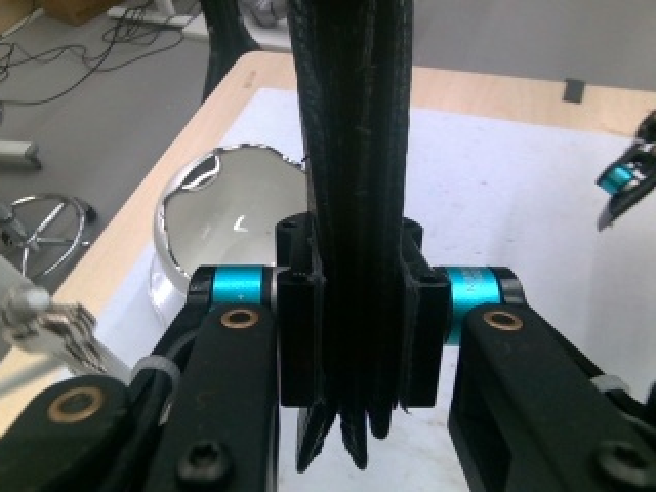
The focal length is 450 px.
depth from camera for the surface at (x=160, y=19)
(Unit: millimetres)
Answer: 1994 millimetres.
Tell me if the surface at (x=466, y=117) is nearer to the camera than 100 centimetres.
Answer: Yes.
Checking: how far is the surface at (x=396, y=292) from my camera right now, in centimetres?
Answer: 9.0 centimetres.
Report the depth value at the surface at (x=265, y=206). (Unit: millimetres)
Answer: 383 millimetres.
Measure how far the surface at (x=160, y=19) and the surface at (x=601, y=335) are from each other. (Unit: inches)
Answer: 87.2 inches.
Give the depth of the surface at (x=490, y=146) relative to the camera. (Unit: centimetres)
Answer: 48.4 centimetres.
